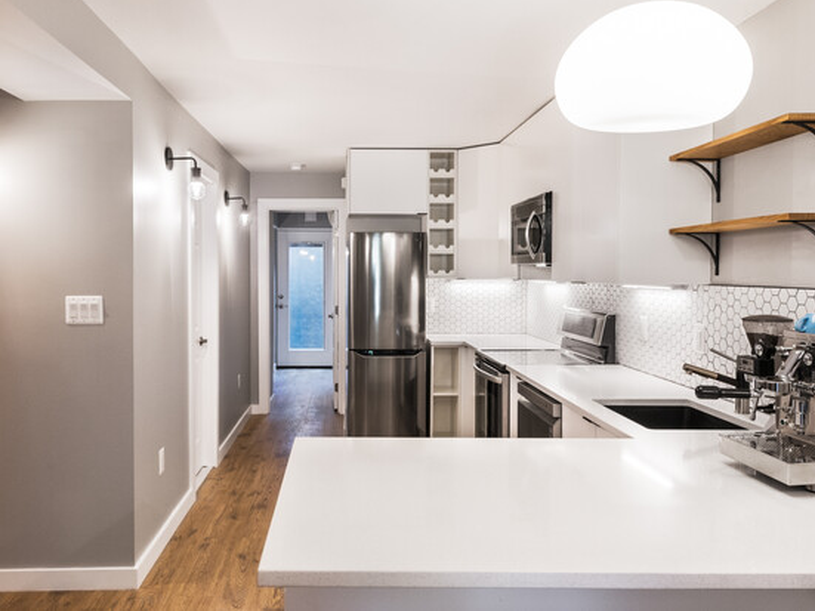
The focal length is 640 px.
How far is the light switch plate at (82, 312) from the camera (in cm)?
267.4
